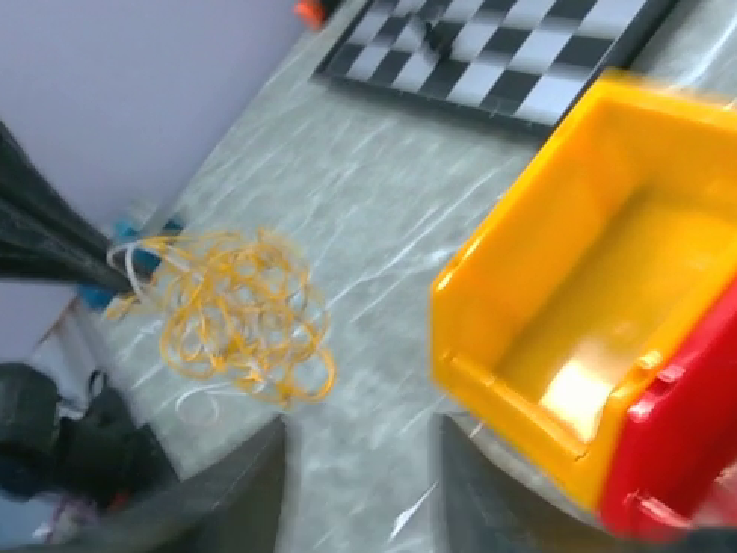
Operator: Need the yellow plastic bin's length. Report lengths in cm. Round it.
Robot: 18 cm.
